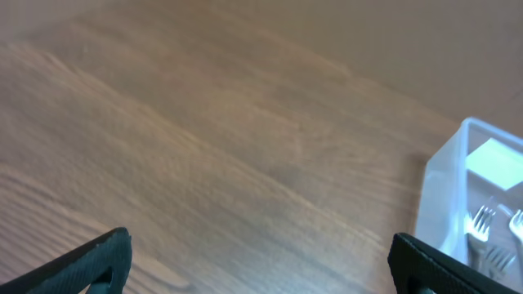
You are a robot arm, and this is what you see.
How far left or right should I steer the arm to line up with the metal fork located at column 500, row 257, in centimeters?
Right 33.3 cm
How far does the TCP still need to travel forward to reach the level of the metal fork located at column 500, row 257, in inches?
7.6 in
